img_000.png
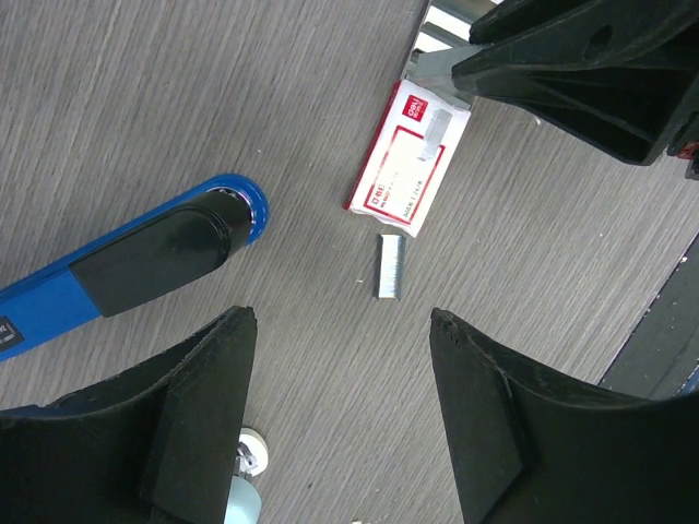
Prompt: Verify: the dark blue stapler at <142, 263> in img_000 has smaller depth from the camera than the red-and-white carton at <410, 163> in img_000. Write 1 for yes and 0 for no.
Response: 1

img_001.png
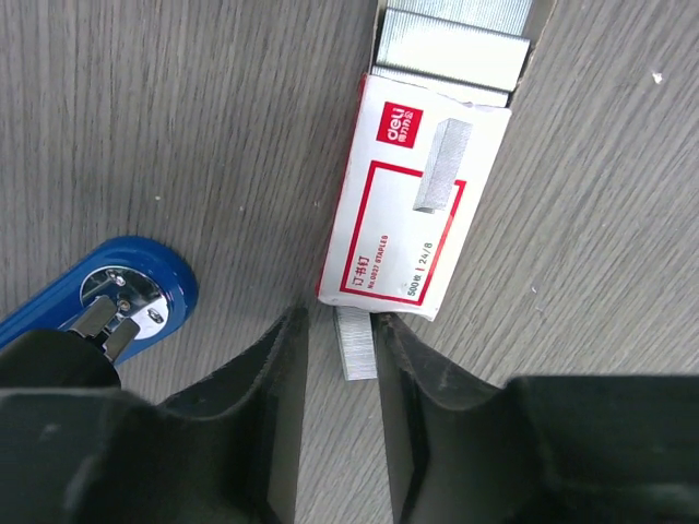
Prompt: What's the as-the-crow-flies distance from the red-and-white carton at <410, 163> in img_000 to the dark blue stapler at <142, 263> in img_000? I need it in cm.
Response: The distance is about 12.8 centimetres.

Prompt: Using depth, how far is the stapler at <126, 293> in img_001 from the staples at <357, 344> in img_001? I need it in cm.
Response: 7.8 centimetres

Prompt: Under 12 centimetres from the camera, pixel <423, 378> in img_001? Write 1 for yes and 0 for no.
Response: 1

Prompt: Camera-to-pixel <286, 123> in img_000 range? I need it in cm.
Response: Pixel <286, 123> in img_000 sits about 20.9 centimetres away.

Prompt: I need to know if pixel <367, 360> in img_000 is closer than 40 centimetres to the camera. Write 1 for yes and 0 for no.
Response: 1

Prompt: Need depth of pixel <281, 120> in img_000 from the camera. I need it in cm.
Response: Somewhere near 20.8 centimetres.

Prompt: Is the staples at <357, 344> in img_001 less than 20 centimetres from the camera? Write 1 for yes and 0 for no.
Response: 1

